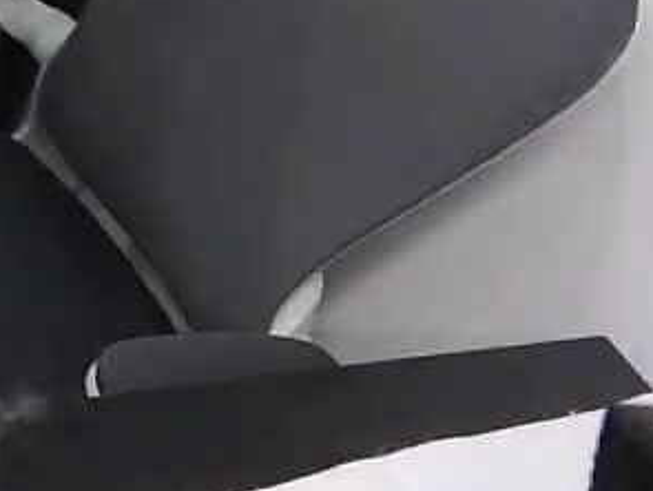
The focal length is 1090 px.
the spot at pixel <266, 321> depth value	95.1 centimeters
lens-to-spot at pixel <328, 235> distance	91.9 centimeters
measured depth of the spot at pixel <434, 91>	89.7 centimeters
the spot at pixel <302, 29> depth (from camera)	96.9 centimeters
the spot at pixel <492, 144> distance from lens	86.5 centimeters
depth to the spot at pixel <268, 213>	95.4 centimeters
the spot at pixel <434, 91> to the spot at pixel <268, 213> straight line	18.0 centimeters
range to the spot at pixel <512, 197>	97.9 centimeters
